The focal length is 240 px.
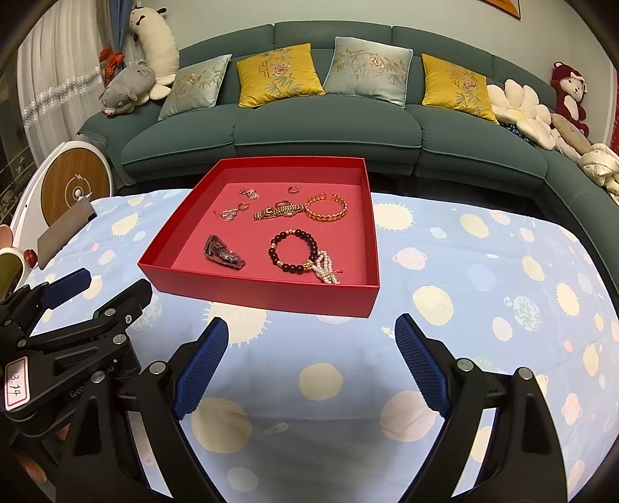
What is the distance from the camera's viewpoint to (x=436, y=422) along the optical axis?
13.3 centimetres

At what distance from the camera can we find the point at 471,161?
0.694 metres

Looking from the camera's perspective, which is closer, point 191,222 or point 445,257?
point 445,257

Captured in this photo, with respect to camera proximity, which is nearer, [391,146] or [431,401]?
[431,401]

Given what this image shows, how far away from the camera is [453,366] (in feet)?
0.226

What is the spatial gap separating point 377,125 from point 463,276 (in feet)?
2.251

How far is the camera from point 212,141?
0.810 metres

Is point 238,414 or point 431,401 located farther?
point 238,414

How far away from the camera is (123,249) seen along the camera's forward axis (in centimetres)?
29.3

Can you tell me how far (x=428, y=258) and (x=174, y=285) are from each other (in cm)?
28.4

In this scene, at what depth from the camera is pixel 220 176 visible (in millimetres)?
366

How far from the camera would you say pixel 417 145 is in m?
0.729

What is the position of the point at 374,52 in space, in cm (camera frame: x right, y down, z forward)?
(32.0, -98.1, 83.5)

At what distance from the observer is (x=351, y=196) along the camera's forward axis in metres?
0.348

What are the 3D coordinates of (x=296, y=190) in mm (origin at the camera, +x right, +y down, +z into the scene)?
(-20, -94, 359)

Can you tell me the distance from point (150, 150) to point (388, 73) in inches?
46.24

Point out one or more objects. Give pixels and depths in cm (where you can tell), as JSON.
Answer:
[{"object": "dark bead bracelet", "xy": [294, 250]}, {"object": "pearl bracelet", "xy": [327, 271]}, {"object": "dark link watch", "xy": [278, 211], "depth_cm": 32.2}, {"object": "shallow red box", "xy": [271, 295], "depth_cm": 20.0}, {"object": "gold bangle", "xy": [326, 208]}]

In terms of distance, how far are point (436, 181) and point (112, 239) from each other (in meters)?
1.148
